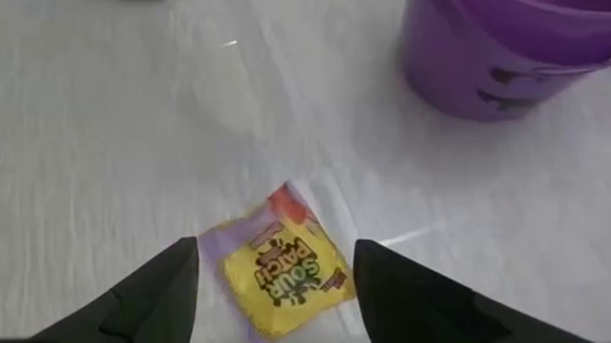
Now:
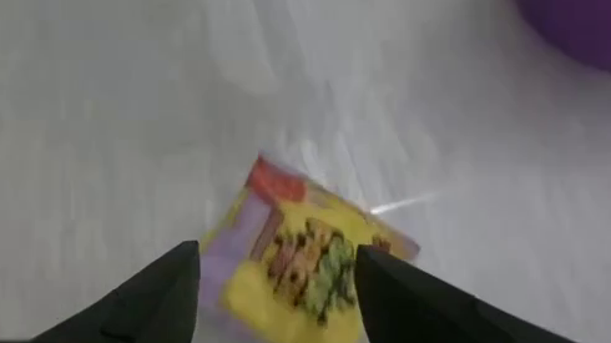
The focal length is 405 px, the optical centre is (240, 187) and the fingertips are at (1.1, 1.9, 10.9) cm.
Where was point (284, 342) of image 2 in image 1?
[271, 329]
